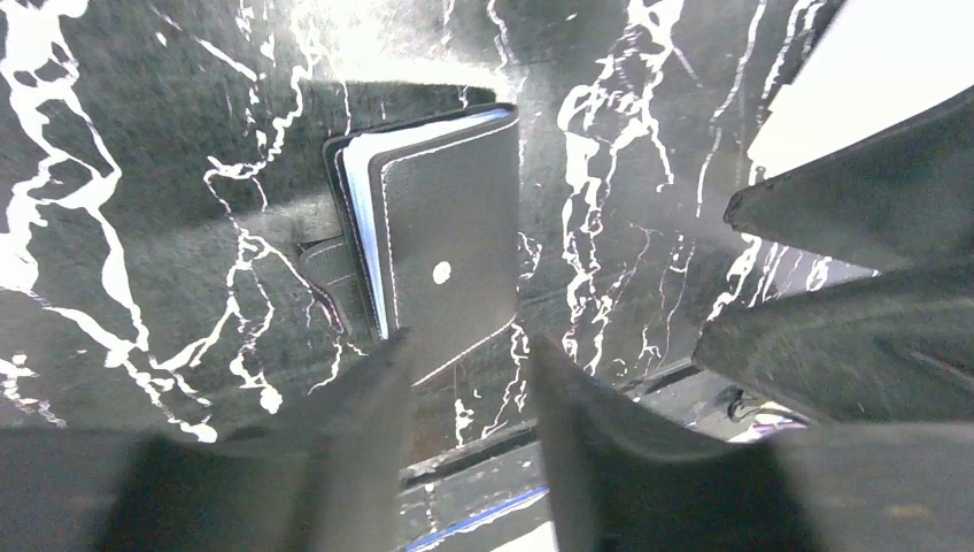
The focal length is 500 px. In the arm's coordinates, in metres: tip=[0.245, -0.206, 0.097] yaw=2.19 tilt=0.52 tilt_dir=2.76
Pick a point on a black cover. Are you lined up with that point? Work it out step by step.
Black cover: at (445, 181)
Going straight down, the gripper lands at: (420, 269)
Error right in the picture ≈ 0.013 m
Error up in the picture ≈ 0.029 m
Picture right, in the arm's axes = (cos(yaw), sin(yaw)) = (cos(2.19), sin(2.19)) = (-0.580, 0.814)
Picture up, in the arm's axes = (-sin(yaw), cos(yaw)) = (-0.814, -0.580)
Move = error right · picture right + error up · picture up = 0.013 · (-0.580, 0.814) + 0.029 · (-0.814, -0.580) = (-0.031, -0.006) m
Goal = tip + move = (0.245, -0.206) + (-0.031, -0.006) = (0.214, -0.212) m
Distance to move = √((-0.031)² + (-0.006)²) = 0.032 m
Lined up (within 0.02 m)? 0.032 ≥ 0.02, so no
